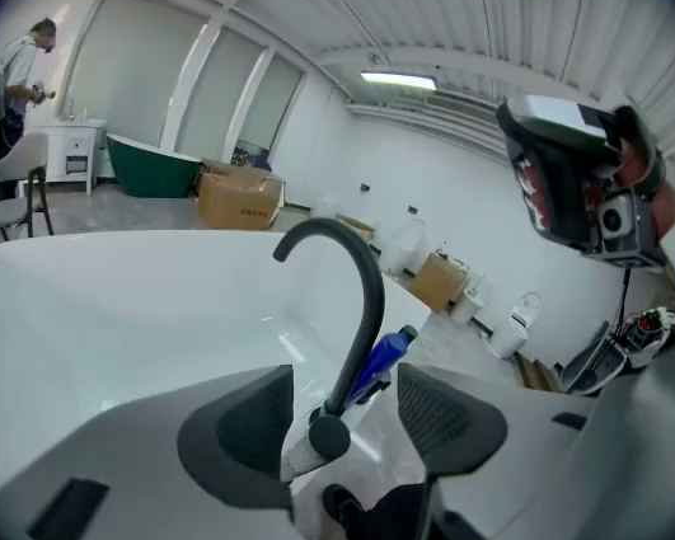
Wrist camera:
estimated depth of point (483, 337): 2.43 m
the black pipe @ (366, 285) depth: 0.22 m
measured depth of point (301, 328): 1.08 m
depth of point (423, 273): 2.55 m
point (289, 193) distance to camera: 3.97 m
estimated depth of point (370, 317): 0.22 m
